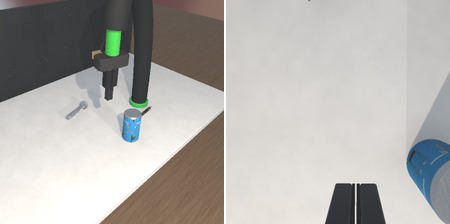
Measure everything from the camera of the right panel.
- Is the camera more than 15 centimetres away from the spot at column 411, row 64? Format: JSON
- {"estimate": true}
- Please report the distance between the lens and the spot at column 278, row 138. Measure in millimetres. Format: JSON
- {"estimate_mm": 338}
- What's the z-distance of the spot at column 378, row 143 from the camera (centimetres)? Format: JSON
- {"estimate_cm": 32.3}
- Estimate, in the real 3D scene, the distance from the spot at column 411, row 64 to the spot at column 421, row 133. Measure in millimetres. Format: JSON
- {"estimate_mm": 93}
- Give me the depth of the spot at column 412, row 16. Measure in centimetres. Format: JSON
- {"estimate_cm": 31.5}
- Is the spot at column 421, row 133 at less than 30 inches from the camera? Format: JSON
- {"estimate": true}
